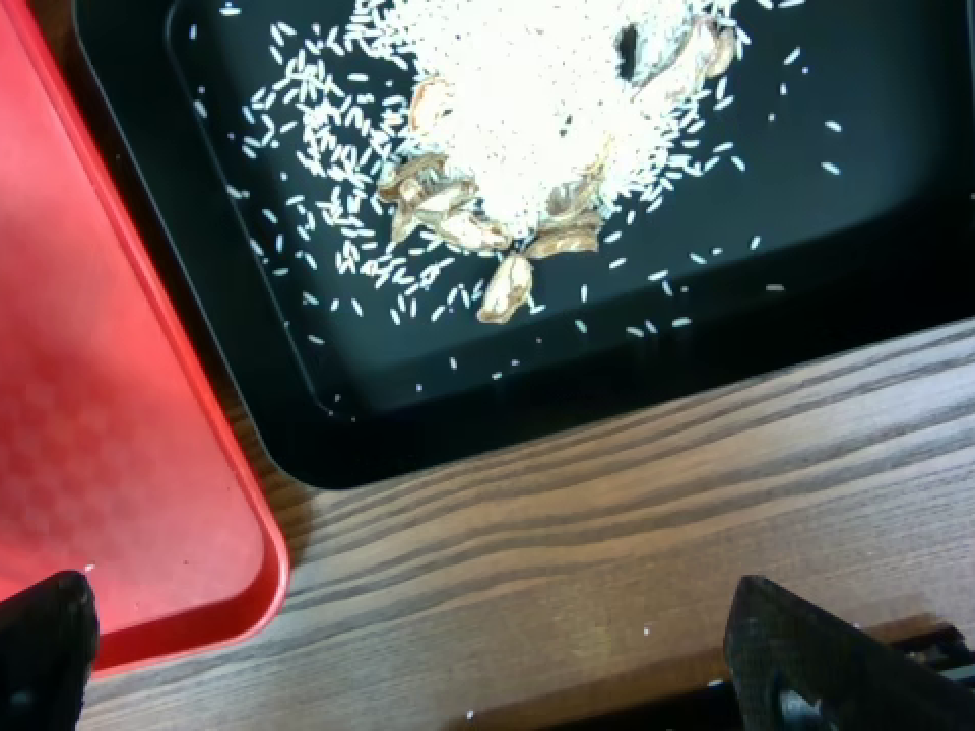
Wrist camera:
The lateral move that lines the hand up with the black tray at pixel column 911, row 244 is 172mm right.
